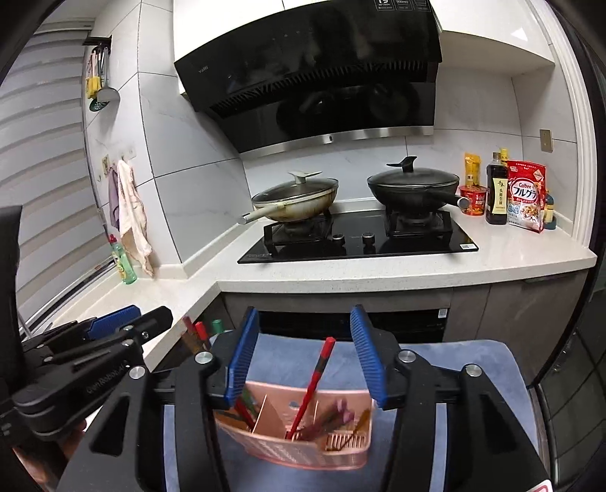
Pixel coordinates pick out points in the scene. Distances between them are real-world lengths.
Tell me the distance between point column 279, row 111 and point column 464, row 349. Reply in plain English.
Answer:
Somewhere around 97.8 centimetres.
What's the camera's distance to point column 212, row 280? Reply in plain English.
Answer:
Somewhere near 69.0 centimetres.
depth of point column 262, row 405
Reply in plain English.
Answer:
23.9 centimetres from the camera.
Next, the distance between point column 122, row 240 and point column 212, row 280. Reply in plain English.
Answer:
They're about 38.4 centimetres apart.
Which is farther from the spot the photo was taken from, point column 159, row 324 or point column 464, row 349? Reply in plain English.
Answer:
Point column 464, row 349.
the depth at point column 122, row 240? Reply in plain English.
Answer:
64.8 centimetres from the camera.
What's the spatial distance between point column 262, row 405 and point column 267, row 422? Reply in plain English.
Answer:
Around 3.2 centimetres, point to point.
